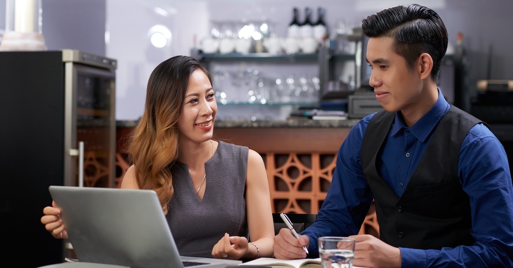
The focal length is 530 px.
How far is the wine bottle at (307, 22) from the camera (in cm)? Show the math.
Endpoints: (307, 7), (306, 37)
Real size ≈ 30.6 cm
Size in the image = √((307 − 306)² + (37 − 7)²) = 30 px
Depth = focal length × real size / size in the image = 530 × 30.6 / 30 = 540.6 cm
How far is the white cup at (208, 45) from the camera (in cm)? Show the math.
Endpoints: (200, 45), (218, 45)
Real size ≈ 18.3 cm
Size in the image = 218 − 200 = 18 px
Depth = focal length × real size / size in the image = 530 × 18.3 / 18 = 538.8 cm
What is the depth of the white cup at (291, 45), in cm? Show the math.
Endpoints: (282, 45), (299, 45)
Real size ≈ 16.5 cm
Size in the image = 299 − 282 = 17 px
Depth = focal length × real size / size in the image = 530 × 16.5 / 17 = 514.4 cm
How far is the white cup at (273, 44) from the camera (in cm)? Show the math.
Endpoints: (263, 45), (281, 45)
Real size ≈ 17.7 cm
Size in the image = 281 − 263 = 18 px
Depth = focal length × real size / size in the image = 530 × 17.7 / 18 = 521.2 cm
